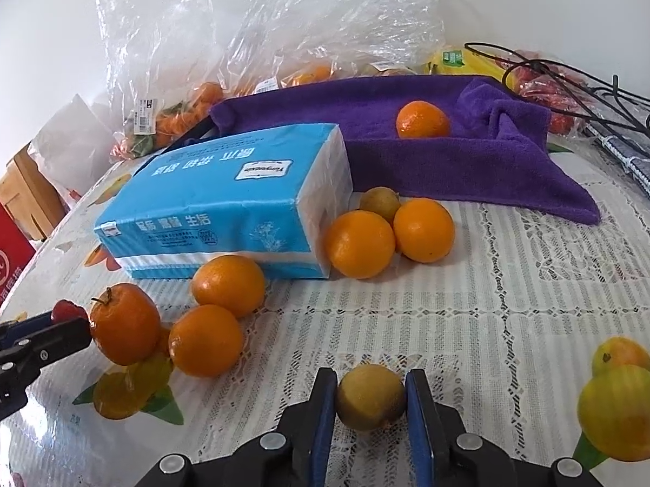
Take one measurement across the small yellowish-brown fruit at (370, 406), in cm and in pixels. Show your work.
True size ≈ 2.3 cm
Opposite edges: (370, 363), (370, 431)
Size in pixels = 431 - 363 = 68 px
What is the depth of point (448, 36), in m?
0.374
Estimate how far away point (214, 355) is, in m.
0.131
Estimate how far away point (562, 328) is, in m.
0.139
